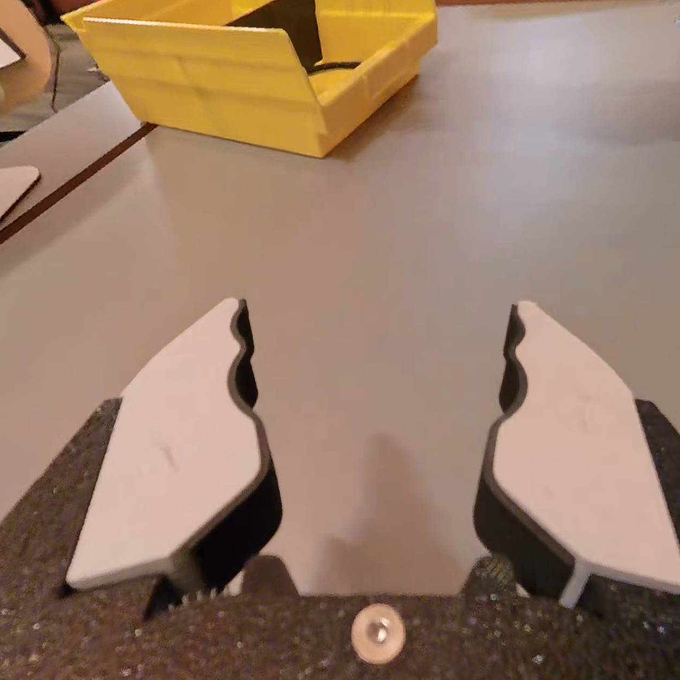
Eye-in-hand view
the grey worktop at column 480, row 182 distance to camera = 322 millimetres
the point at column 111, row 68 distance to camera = 460 millimetres
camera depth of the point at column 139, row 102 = 480 millimetres
